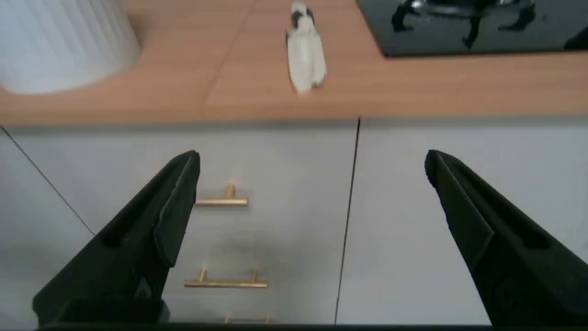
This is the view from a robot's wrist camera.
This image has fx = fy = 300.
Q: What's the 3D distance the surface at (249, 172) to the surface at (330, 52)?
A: ~16.8 cm
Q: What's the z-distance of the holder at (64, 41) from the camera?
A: ~30.1 cm
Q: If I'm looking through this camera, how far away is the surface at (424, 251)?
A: ~45.4 cm
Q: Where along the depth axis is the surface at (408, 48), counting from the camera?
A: ~34.2 cm
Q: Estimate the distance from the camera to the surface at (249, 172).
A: ~34.0 cm
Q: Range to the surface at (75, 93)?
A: ~30.3 cm
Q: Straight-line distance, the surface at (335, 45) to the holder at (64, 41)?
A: ~29.3 cm
